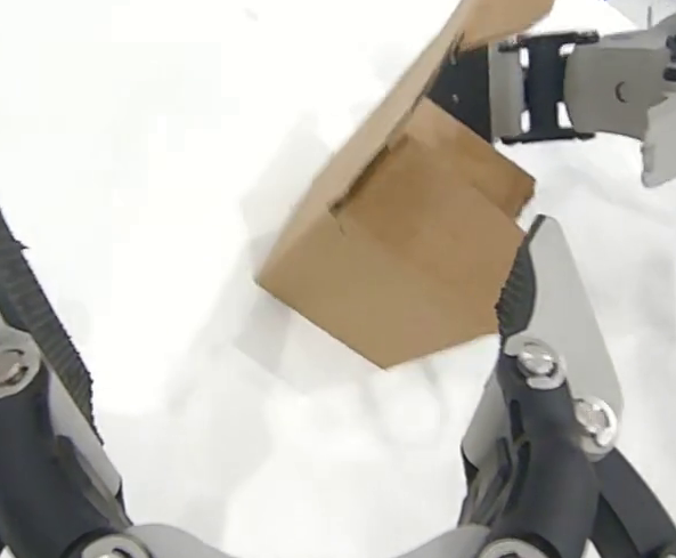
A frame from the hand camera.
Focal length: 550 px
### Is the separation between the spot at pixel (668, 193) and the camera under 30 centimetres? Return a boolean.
False

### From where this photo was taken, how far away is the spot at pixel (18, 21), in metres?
It's roughly 0.240 metres from the lens.

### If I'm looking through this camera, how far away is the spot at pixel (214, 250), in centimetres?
Roughly 25.4 centimetres.

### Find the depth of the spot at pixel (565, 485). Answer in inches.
3.1 inches from the camera.

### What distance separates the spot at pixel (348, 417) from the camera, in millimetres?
260 millimetres.

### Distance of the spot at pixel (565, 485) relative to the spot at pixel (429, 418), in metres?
Just about 0.206 metres.

